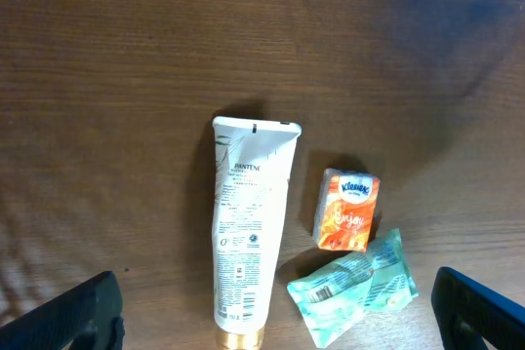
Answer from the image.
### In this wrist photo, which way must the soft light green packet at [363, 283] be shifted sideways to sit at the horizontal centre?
left

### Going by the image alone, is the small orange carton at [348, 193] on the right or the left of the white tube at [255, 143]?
right

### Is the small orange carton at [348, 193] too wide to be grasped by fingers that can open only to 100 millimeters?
no

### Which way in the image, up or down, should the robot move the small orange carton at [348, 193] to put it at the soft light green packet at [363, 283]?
down

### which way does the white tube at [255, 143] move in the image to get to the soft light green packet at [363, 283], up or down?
down

